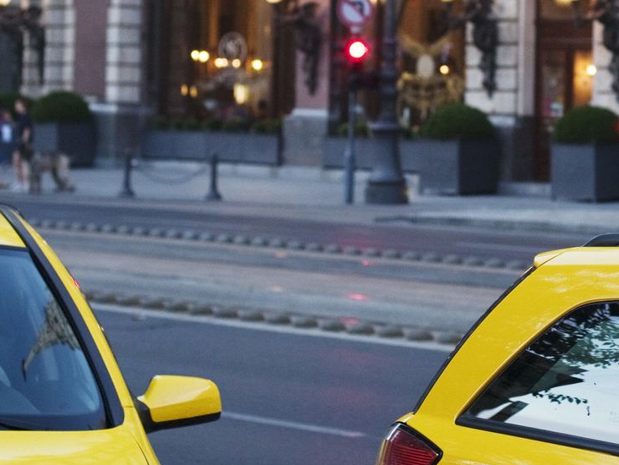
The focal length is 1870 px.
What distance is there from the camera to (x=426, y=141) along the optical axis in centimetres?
3278

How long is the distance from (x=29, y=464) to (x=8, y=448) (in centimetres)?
13

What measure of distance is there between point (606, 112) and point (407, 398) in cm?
1920

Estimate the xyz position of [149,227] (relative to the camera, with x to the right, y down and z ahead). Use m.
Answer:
(-2.15, -0.08, 25.55)

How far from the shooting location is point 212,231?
25257mm

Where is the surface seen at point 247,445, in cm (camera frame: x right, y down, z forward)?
(-34, 116, 1032)

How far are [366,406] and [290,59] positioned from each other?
87.3ft

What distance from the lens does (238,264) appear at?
20.9m

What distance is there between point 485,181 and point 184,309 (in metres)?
16.8

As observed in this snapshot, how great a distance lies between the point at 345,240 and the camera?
24.3m

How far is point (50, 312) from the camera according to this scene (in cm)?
556

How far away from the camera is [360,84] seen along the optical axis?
101ft

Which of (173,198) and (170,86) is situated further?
(170,86)

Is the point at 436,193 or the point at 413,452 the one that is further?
the point at 436,193

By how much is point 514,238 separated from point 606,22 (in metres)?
7.06

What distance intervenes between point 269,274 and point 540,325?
50.3 ft

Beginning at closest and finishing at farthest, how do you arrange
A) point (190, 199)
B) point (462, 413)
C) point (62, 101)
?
1. point (462, 413)
2. point (190, 199)
3. point (62, 101)

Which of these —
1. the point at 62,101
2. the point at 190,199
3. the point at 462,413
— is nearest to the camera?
the point at 462,413

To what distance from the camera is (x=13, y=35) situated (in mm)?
44250

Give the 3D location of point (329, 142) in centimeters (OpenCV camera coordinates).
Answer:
(40, -175, 3640)

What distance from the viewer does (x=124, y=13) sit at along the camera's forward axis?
40143 mm

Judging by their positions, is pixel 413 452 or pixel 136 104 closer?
pixel 413 452

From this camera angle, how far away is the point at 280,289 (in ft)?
60.1
